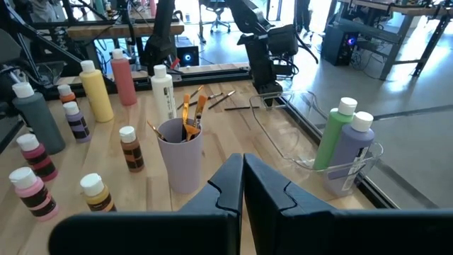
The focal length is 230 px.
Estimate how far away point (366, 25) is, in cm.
296.2
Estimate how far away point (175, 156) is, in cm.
38.1
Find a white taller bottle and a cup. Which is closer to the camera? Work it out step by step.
White taller bottle: at (161, 80), depth: about 52.6 cm
Cup: at (181, 153), depth: about 37.8 cm
Compare the depths: 37.8 < 52.6
Closer: cup
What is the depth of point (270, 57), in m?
0.619
